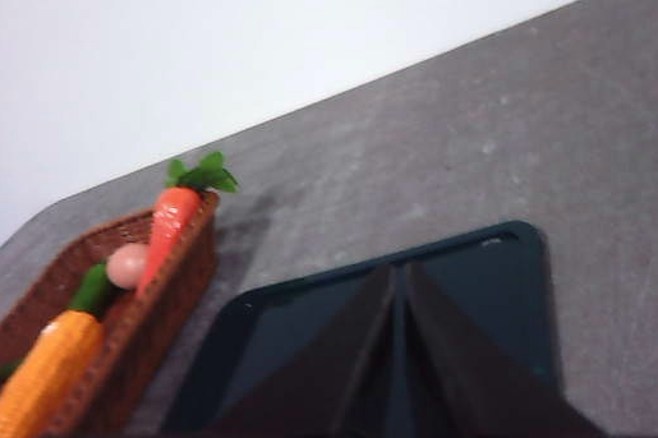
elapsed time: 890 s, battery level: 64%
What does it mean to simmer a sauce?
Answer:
Cook it gently just below boiling
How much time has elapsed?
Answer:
890 s
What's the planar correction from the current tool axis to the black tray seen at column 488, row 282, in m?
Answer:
0.059 to the right / 0.148 down
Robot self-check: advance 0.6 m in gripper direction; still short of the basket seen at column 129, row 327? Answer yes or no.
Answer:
No
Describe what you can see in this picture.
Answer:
A brown basket holding toy-like food, including a carrot and corn, sits beside a dark tray on a grey surface, with a gripper's dark fingers in front.
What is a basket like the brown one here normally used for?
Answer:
Holding or carrying things
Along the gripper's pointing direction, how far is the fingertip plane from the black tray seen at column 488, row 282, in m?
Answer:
0.208
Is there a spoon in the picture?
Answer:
No, there isn't.
